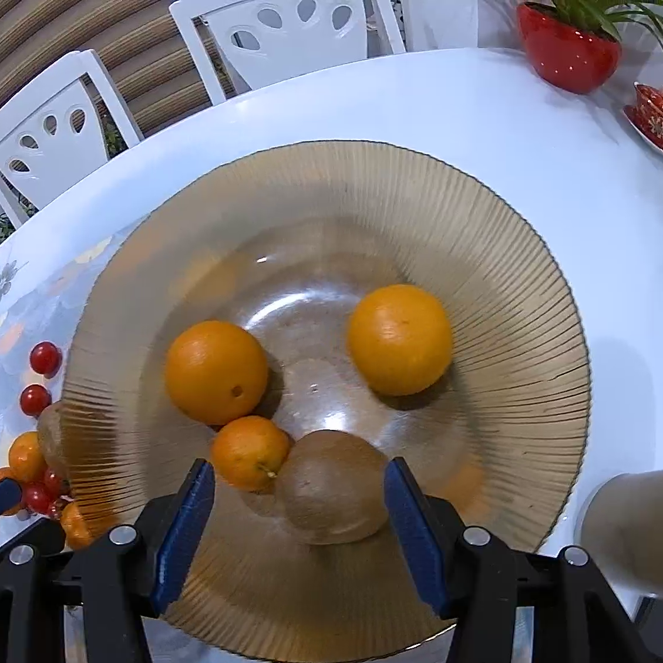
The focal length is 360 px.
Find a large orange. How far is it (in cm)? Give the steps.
Position in the image: (214, 367)
Edges: (216, 320), (216, 424)
Apparent span = 424 − 320 = 104 px
Real span ≈ 5.6 cm
Distance from the camera = focal length × real span / apparent span = 360 × 5.6 / 104 = 19.4 cm
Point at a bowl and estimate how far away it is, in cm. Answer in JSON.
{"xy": [273, 245], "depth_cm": 23.6}
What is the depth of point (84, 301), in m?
0.291
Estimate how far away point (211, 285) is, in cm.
24.3
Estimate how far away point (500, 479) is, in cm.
15.1
